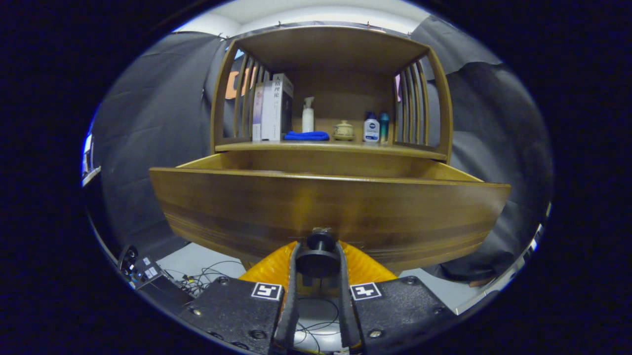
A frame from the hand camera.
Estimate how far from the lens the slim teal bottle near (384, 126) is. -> 573 mm.
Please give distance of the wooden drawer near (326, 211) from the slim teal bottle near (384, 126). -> 577 mm.
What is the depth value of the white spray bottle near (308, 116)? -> 553 mm.
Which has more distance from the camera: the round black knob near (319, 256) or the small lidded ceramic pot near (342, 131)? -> The small lidded ceramic pot.
